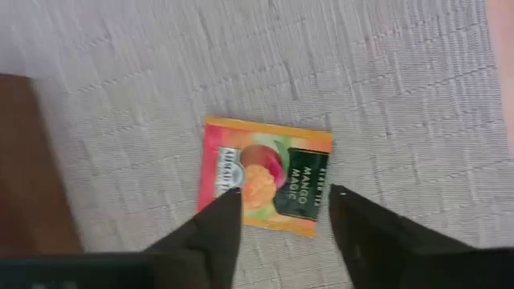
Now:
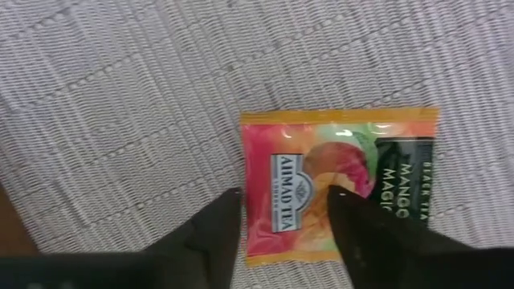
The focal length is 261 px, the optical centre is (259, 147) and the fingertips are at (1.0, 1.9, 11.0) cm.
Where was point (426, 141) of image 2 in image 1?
[322, 154]
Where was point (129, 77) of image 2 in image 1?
[142, 84]
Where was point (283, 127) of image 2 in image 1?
[232, 129]
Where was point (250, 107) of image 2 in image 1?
[213, 113]
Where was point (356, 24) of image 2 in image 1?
[287, 72]
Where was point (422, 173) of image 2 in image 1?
[318, 175]
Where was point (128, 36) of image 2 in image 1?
[145, 58]
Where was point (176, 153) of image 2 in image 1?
[163, 136]
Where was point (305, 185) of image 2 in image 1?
[239, 171]
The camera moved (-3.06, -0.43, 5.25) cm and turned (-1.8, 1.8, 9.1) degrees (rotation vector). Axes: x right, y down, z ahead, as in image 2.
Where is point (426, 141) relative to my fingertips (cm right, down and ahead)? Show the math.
Same point in image 1: (322, 154)
Lens distortion: small
Corrected for the turn = (322, 154) rotated by (1.8, -1.8, -9.1) degrees = (313, 136)
Shift in x = 313 - 426 = -113 px
Pixels from centre = 313 - 259 = 54 px
Depth = (focal length × move right - pixels from centre × move ahead) / shift = (261 × (-3.06) - 54 × 5.25) / (-113) = (-798.66 - 283.5) / (-113) = -1082.16 / (-113) = 9.6 cm
Right of the camera = (x - centre x) × depth / focal length = (426 - 259) × 9.6 / 261 = 6.1 cm
Down from the camera = (y - centre y) × depth / focal length = (141 - 147) × 9.6 / 261 = -0.2 cm
Offset = (right, down, depth) - fingertips = (6.1, -0.2, 9.6) - (1.0, 1.9, 11.0) = (5.1, -2.1, -1.4) cm
Would closing now pinch that exact spot? no
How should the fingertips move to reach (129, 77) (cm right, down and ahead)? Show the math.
Same point in image 1: (142, 84)
Lens distortion: small
Corrected for the turn = (142, 84) rotated by (1.8, -1.8, -9.1) degrees = (122, 95)
Shift in y = 95 - 77 = 18 px
Pixels from centre = 95 - 147 = -52 px
Depth = (focal length × move down - pixels from centre × move ahead) / shift = (261 × (-0.43) - (-52) × 5.25) / 18 = (-112.23 - (-273)) / 18 = 160.77 / 18 = 8.9 cm
Right of the camera = (x - centre x) × depth / focal length = (129 - 259) × 8.9 / 261 = -4.4 cm
Down from the camera = (y - centre y) × depth / focal length = (77 - 147) × 8.9 / 261 = -2.4 cm
Offset = (right, down, depth) - fingertips = (-4.4, -2.4, 8.9) - (1.0, 1.9, 11.0) = (-5.4, -4.3, -2.1) cm
Would closing now pinch that exact spot? no
